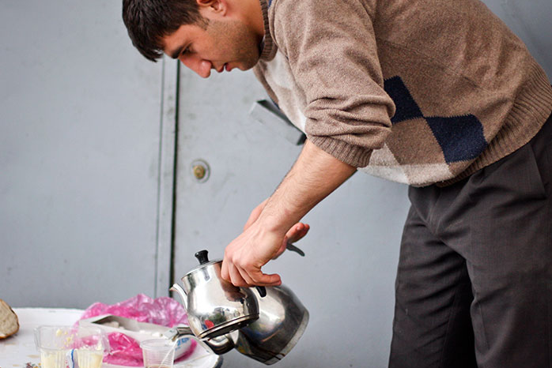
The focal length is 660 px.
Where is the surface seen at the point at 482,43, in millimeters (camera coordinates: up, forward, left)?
(350, 1638, -511)

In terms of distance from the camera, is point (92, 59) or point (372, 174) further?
point (92, 59)

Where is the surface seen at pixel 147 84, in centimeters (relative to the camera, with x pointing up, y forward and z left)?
(38, 254, 49)

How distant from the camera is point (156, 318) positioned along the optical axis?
2265 millimetres

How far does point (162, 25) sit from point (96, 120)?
1.02 metres

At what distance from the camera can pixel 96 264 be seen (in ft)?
8.60

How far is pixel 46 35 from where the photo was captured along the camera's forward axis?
2.56 m

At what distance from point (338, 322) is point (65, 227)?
3.71ft

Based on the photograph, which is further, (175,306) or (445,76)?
(175,306)

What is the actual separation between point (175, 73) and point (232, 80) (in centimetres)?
22

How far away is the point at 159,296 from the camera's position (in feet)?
8.51

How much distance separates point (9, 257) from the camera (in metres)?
2.64

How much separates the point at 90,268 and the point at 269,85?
3.73ft

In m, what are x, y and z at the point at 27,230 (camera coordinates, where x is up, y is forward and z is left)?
(-0.19, 2.63, 0.99)

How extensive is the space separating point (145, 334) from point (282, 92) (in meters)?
0.87

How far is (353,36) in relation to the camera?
1376mm

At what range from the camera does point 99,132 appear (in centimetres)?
257

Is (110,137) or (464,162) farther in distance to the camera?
(110,137)

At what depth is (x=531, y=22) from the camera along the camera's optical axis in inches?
84.7

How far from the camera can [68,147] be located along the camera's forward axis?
102 inches

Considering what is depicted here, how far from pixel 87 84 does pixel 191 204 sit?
618 millimetres
